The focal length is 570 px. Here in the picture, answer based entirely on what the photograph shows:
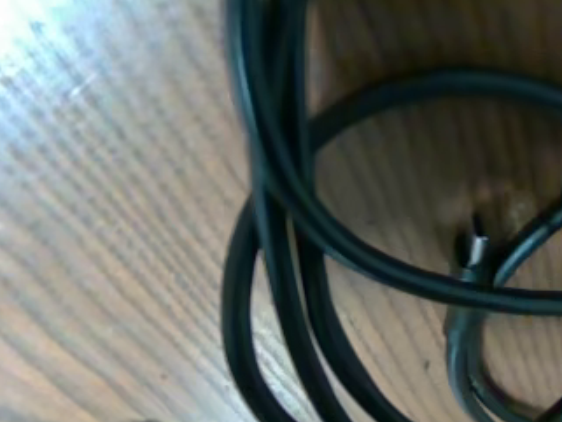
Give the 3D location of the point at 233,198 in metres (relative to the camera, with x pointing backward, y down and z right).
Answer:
(-0.106, -0.002, -0.008)

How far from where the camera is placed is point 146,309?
0.421 ft

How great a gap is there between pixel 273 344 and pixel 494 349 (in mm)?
56

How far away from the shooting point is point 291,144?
0.078 meters

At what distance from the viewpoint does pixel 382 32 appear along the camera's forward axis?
0.272 feet

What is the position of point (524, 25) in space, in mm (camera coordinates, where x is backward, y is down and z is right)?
(-81, -27, 35)

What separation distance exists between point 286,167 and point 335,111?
0.017m

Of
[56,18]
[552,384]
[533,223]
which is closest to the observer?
[56,18]

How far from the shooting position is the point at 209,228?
0.111 m

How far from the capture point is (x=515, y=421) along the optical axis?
0.156 meters

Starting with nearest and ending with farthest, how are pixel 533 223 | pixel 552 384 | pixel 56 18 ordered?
pixel 56 18 < pixel 533 223 < pixel 552 384

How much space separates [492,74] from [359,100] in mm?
20

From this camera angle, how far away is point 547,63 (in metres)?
0.085

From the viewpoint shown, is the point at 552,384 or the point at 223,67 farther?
the point at 552,384

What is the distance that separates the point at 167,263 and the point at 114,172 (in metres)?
0.024

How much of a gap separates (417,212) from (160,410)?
0.320 feet

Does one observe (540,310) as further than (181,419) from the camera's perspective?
No

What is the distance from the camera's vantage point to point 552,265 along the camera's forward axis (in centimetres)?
11.5

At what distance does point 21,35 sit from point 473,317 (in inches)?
3.86

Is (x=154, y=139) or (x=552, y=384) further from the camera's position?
(x=552, y=384)

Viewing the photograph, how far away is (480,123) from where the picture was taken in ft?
0.303

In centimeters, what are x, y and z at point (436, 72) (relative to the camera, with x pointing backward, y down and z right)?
(-8.5, -2.1, 2.3)

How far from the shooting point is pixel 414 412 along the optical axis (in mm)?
159
